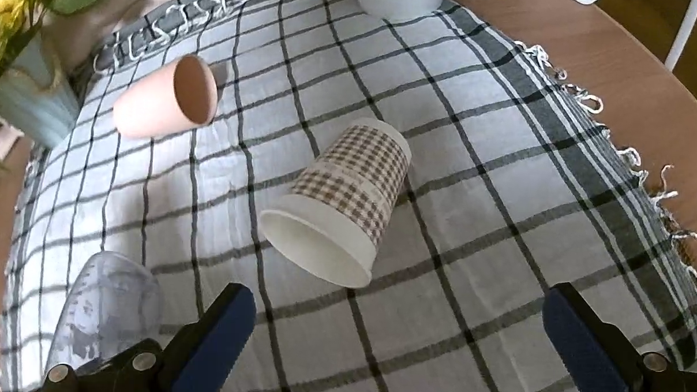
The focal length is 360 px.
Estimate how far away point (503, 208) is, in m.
0.24
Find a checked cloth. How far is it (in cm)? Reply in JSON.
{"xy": [422, 383], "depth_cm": 18.1}
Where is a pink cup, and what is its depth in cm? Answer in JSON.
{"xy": [176, 99], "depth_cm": 26.2}
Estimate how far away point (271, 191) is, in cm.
26.4
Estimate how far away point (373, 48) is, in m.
0.35
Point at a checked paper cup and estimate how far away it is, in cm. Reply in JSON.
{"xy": [329, 221], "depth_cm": 17.4}
